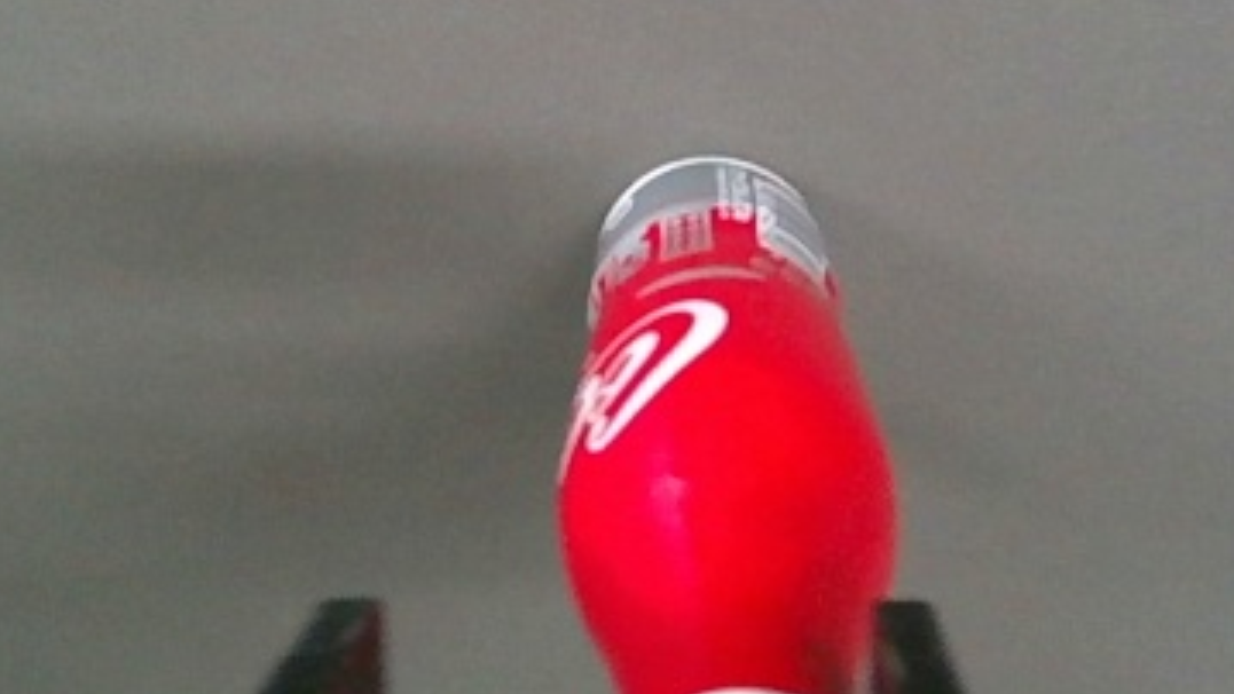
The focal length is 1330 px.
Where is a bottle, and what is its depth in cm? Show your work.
Position in the image: (723, 468)
Opposite edges: (575, 592), (885, 592)
Size in pixels = 885 − 575 = 310 px
Actual size ≈ 3.9 cm
Depth = focal length × actual size ÷ size in pixels = 1330 × 3.9 ÷ 310 = 16.7 cm
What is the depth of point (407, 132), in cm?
28.9
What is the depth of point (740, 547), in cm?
15.8
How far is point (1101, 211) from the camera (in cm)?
30.3
